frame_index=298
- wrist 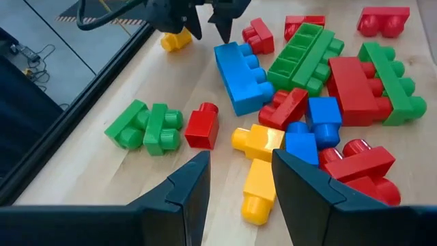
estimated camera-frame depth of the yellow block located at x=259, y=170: 8.8 inches
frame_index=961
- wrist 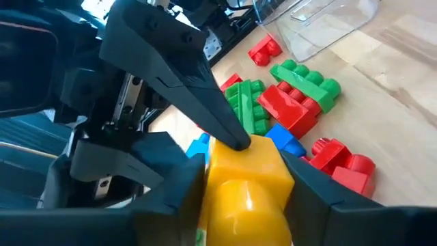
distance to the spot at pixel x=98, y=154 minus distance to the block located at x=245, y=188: 1.7 inches
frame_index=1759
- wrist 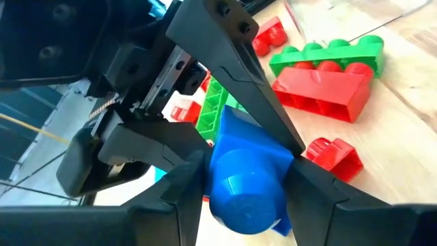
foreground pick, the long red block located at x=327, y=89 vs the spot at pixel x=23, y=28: the spot at pixel x=23, y=28
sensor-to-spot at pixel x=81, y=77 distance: 4.4 inches
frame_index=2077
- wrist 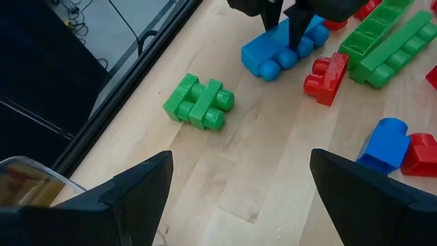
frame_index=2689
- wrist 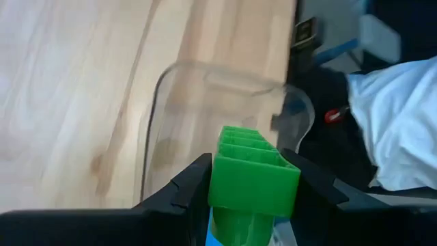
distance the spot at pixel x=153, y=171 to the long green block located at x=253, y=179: 7.9 inches
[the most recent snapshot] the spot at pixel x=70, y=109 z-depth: 8.7 inches
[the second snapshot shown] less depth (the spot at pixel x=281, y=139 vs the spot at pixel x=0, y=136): the spot at pixel x=281, y=139
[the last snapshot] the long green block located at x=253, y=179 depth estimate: 3.1 inches
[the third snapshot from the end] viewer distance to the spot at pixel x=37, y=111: 155.5 inches
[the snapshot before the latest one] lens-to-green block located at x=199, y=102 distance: 11.5 inches
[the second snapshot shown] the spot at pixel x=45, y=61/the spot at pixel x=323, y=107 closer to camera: the spot at pixel x=45, y=61
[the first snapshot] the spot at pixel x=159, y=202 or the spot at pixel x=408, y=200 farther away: the spot at pixel x=408, y=200
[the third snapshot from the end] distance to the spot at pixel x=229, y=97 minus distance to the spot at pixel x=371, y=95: 3.1 inches
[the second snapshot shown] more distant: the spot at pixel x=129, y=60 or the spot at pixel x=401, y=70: the spot at pixel x=401, y=70
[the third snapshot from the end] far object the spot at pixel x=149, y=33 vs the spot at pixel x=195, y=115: the spot at pixel x=195, y=115
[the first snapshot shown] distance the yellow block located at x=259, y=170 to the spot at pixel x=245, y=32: 10.4 inches
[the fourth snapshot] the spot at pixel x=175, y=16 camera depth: 16.3 inches
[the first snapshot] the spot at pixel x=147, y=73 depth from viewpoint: 15.7 inches
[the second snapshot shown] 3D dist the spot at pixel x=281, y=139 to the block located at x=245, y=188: 9.3 inches
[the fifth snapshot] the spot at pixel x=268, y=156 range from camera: 3.6 inches
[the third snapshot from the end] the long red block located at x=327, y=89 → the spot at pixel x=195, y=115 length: 8.4 inches
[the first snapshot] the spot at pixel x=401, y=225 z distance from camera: 1.5 inches
